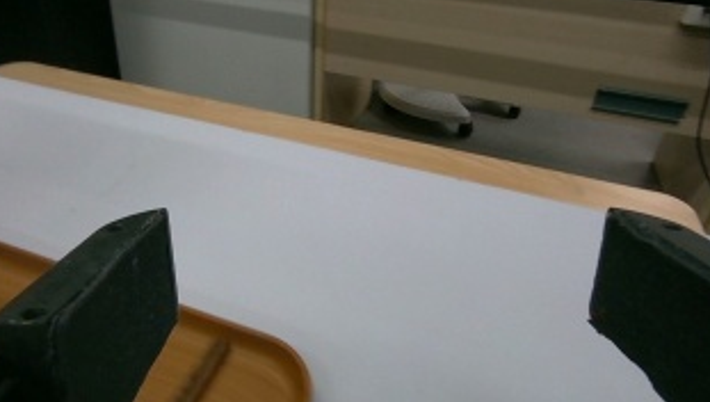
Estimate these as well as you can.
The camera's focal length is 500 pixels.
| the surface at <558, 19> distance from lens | 1.223m. |
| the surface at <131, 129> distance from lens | 0.447m. |
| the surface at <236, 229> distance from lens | 0.330m. |
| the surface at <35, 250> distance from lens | 0.297m. |
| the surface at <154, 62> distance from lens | 1.665m. |
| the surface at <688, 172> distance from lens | 1.465m. |
